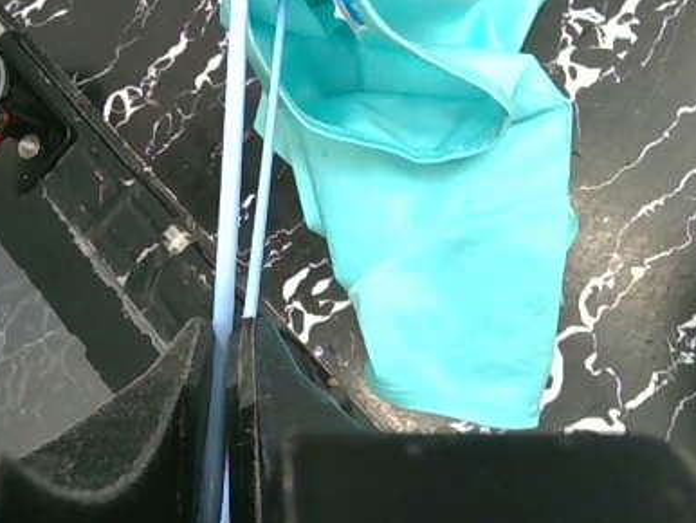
closer to camera: pixel 280,208 or pixel 693,370?

pixel 693,370

Say how far pixel 280,208 is from pixel 375,309. In centimeters, please.

about 11cm

I want to know how far pixel 491,413 is from pixel 693,370. In centimeters, please.

about 11cm

